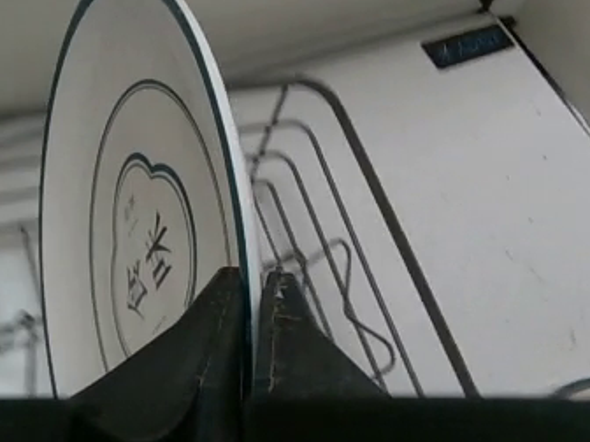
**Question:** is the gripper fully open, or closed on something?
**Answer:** Closed on something

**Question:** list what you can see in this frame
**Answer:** A white plate with dark rims and dark characters, dark gripper fingers, a wire rack, and a white surface with a small dark label.

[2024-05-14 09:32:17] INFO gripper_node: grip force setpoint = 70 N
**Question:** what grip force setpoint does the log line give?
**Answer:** The log gives a grip force setpoint of 70 N.

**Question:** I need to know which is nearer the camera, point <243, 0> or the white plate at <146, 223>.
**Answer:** the white plate at <146, 223>

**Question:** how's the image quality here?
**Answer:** It's a bit soft and low-res, with dull lighting and a blurry background.

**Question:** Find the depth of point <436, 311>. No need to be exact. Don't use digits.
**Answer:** five hundred six millimetres

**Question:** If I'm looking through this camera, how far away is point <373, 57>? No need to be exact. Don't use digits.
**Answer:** six hundred seven millimetres

